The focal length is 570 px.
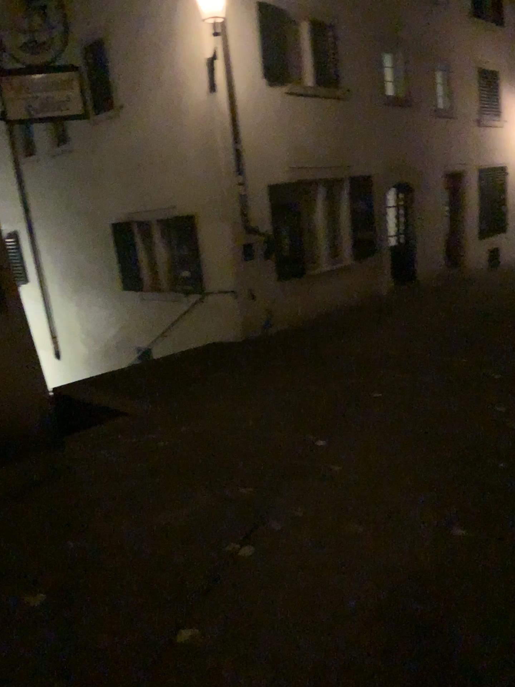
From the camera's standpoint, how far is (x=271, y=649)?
7.73 feet

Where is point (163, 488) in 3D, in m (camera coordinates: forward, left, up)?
(4.15, 0.68, -1.11)

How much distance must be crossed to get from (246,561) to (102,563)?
2.60 feet

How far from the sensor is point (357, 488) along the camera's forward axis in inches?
154

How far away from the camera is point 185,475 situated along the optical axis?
439cm

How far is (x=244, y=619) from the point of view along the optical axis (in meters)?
2.58

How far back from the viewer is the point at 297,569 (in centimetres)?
296

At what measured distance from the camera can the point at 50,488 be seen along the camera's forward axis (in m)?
4.22

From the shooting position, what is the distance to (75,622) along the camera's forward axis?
8.56 ft

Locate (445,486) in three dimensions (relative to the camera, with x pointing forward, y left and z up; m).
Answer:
(3.77, -1.25, -0.99)

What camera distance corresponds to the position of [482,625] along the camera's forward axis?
2.34 m

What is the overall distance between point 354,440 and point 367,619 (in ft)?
7.99

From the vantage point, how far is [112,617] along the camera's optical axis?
104 inches

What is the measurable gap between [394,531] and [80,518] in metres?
1.98

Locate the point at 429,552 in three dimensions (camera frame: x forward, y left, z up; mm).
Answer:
(2957, -899, -1127)

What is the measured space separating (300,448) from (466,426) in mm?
1401
